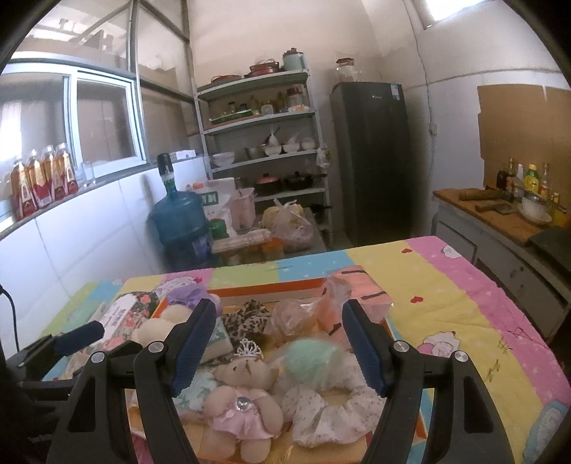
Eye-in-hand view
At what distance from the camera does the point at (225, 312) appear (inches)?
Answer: 11.8 inches
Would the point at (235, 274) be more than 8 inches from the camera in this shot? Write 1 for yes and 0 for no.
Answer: 1
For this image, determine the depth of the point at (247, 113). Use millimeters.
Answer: 1605 millimeters
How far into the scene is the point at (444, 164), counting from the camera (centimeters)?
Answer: 128.3 centimeters
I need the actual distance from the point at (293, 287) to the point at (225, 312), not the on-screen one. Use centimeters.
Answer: 10.5 centimeters
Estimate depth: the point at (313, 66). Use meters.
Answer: 1.632 meters
